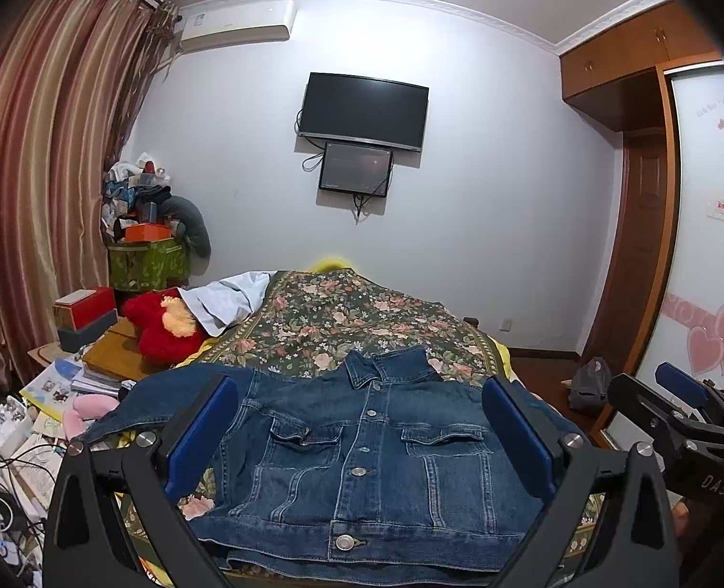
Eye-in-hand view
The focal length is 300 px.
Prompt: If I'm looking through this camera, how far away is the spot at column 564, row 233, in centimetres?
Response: 178.7 centimetres.

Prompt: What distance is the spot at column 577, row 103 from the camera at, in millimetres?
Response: 1415 millimetres.

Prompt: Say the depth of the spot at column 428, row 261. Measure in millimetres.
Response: 1851 millimetres.

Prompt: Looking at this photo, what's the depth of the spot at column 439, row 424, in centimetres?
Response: 45.8 centimetres.

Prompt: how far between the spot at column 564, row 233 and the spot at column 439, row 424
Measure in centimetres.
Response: 202.9 centimetres.

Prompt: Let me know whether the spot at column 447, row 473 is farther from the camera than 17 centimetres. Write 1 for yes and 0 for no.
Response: 1

